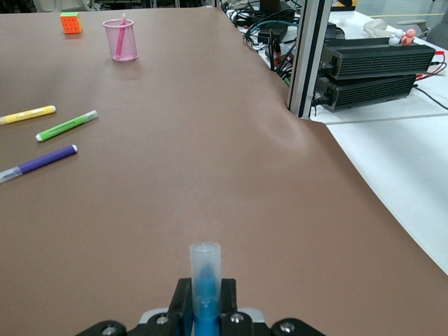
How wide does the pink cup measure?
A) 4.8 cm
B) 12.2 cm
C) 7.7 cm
C
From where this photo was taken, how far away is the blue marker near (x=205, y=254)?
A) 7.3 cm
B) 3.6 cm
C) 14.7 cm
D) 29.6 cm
C
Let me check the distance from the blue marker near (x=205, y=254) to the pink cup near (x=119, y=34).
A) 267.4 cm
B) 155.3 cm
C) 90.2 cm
C
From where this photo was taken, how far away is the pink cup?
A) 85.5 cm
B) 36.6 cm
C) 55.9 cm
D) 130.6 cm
A
